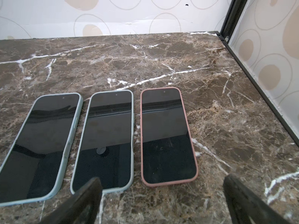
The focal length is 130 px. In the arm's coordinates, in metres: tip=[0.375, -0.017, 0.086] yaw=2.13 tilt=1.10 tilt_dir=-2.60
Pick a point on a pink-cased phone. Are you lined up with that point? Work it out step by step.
Pink-cased phone: pixel (168, 136)
Going straight down, the gripper lands at: (160, 193)
Offset right in the image ≈ 0.011 m
Offset up in the image ≈ 0.066 m
Image right, in the arm's axes = (cos(yaw), sin(yaw)) = (cos(2.13), sin(2.13)) = (-0.531, 0.848)
Image up, in the arm's axes = (-sin(yaw), cos(yaw)) = (-0.848, -0.531)
Move = offset right × image right + offset up × image up = 0.011 × (-0.531, 0.848) + 0.066 × (-0.848, -0.531) = (-0.062, -0.026) m
New position = tip + move = (0.375, -0.017) + (-0.062, -0.026) = (0.313, -0.043) m
Length of the move = √((-0.062)² + (-0.026)²) = 0.067 m
Lined up (within 0.02 m)? 0.067 ≥ 0.02, so no
